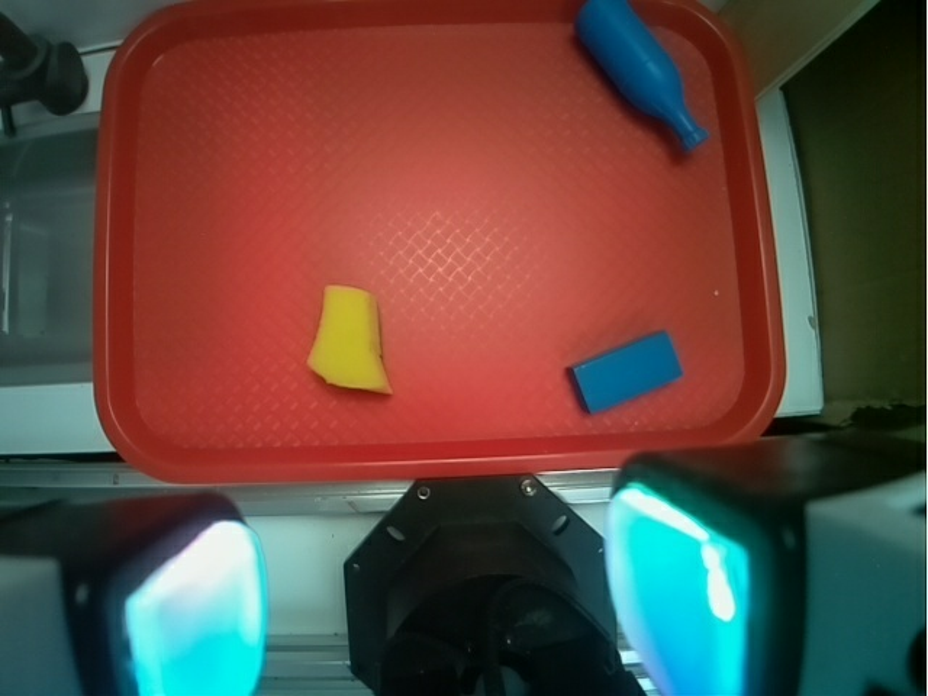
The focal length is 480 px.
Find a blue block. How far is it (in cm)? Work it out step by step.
Position in the image: (625, 373)
Endpoints: (577, 392), (676, 353)
Span in pixels = √((676 − 577)² + (392 − 353)²) = 106 px
True span ≈ 6.9 cm
Depth = focal length × true span ÷ span in pixels = 480 × 6.9 ÷ 106 = 31.2 cm
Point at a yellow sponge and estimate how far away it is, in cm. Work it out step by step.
Position in the image: (351, 340)
Endpoints: (348, 387), (363, 290)
Span in pixels = √((363 − 348)² + (387 − 290)²) = 98 px
True span ≈ 6.1 cm
Depth = focal length × true span ÷ span in pixels = 480 × 6.1 ÷ 98 = 29.9 cm
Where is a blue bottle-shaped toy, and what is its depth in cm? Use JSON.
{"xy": [640, 65], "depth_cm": 29.2}
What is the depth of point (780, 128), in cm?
32.6
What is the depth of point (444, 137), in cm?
31.5
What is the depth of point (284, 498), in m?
0.305
